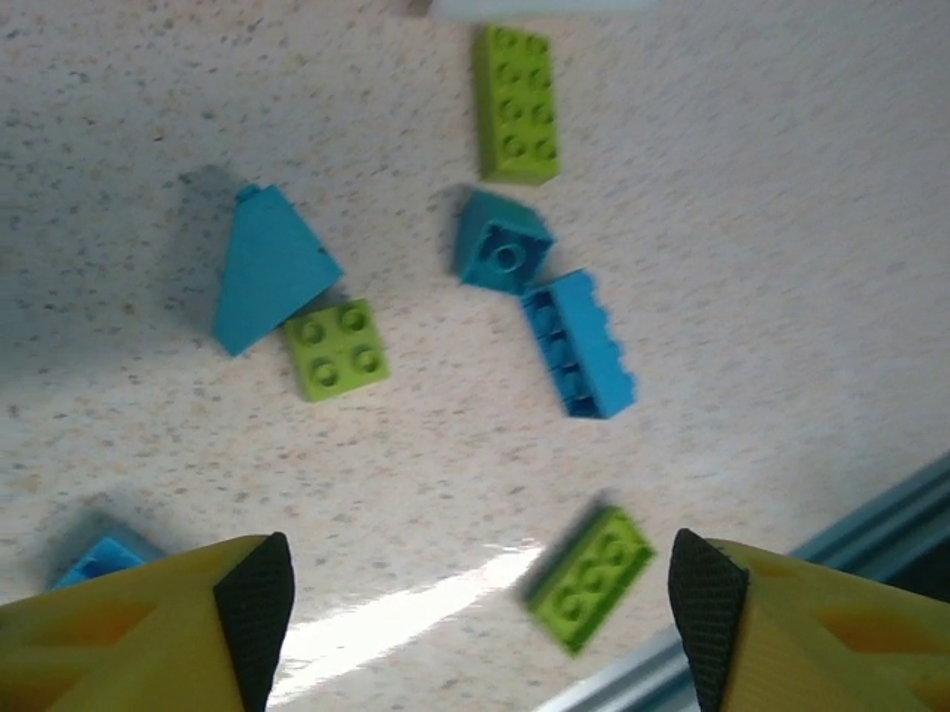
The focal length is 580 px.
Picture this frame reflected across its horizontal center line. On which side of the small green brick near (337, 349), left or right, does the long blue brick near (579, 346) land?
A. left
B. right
B
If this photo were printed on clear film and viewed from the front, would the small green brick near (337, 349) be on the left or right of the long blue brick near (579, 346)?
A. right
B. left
B
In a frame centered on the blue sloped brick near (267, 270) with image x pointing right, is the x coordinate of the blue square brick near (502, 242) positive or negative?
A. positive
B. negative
A
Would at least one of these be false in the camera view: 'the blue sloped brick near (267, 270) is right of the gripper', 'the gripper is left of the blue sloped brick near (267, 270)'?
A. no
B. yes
B
